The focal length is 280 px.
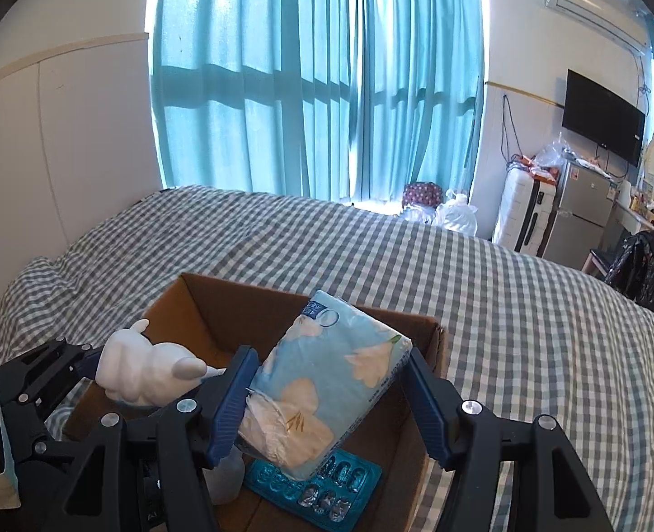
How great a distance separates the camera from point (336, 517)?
0.478ft

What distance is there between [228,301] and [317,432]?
0.162m

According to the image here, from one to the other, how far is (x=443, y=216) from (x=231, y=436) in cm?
149.9

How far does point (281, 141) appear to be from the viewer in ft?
4.081

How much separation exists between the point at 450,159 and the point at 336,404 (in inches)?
86.33

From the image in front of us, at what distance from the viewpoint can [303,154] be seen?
4.467 feet

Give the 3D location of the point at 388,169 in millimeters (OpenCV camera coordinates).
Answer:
(482, -767, 2094)

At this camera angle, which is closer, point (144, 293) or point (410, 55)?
point (144, 293)

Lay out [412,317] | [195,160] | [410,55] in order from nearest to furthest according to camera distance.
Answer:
[412,317] → [195,160] → [410,55]

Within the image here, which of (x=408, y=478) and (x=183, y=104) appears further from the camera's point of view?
(x=183, y=104)

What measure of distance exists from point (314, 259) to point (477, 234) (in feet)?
6.336

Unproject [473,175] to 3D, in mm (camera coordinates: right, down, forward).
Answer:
(1054, -666, 1741)

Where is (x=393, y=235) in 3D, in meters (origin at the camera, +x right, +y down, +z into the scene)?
(0.102, -0.046, 0.418)

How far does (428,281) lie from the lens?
34.5 centimetres

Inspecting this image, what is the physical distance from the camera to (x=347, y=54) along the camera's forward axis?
1.535 m

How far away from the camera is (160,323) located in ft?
0.673

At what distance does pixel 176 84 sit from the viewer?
2.203 ft

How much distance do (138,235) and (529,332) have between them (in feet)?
2.260

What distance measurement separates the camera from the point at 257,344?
9.90 inches

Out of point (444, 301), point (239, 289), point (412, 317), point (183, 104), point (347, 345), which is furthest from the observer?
point (183, 104)

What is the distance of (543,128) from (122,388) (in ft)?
7.194

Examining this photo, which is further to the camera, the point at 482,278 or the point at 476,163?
the point at 476,163

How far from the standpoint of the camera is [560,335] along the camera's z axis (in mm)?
243
